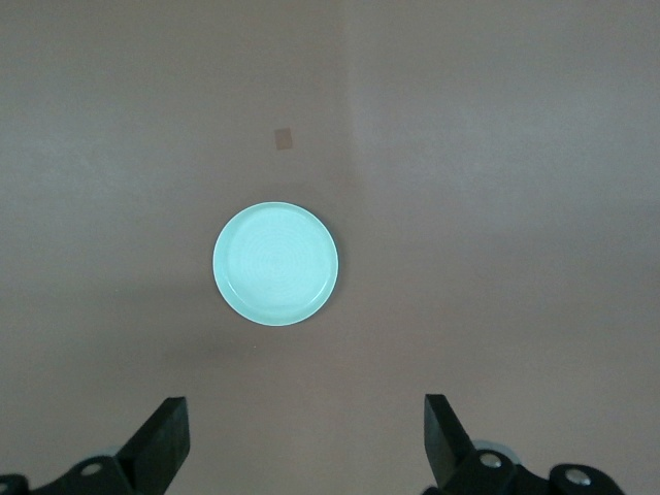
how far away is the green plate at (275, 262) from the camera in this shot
about 602mm

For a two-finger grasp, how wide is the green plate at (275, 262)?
about 184mm

